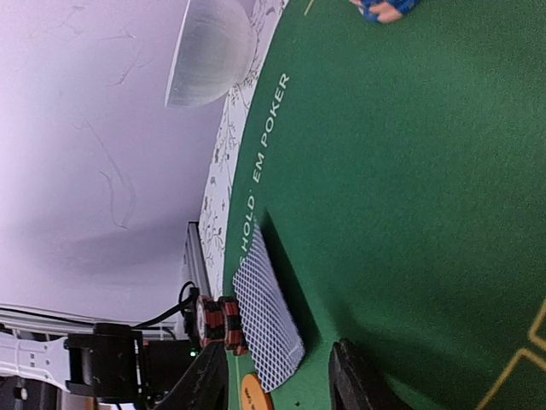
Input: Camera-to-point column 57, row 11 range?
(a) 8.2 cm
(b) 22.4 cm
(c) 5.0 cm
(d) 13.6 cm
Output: b
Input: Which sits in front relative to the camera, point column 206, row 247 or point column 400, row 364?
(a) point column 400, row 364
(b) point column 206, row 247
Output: a
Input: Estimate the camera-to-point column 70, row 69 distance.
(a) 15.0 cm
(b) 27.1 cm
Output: b
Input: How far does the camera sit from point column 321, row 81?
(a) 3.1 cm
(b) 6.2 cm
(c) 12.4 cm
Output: c
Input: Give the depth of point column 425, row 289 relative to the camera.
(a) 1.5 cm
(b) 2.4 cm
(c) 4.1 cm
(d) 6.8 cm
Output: d
